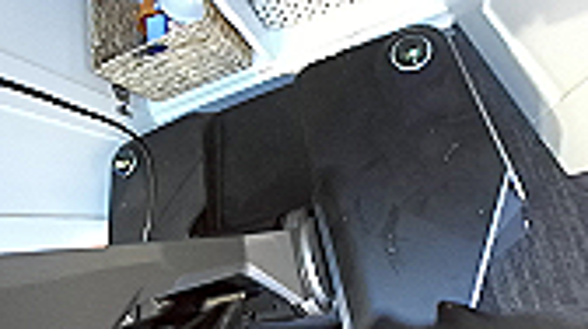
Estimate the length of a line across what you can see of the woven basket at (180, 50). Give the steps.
Actual span ~ 36.6 cm
Edge pixels: (92, 50), (250, 50)
Span in the image = 250 - 92 = 158 px
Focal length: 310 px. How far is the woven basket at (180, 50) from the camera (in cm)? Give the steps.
Depth = focal length * actual span / span in the image = 310 * 36.6 / 158 = 71.8 cm
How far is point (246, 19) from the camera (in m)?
0.631
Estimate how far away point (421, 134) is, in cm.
40.8
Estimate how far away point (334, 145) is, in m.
0.450
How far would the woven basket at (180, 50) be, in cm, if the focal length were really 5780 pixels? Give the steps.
Depth = focal length * actual span / span in the image = 5780 * 36.6 / 158 = 1338.9 cm
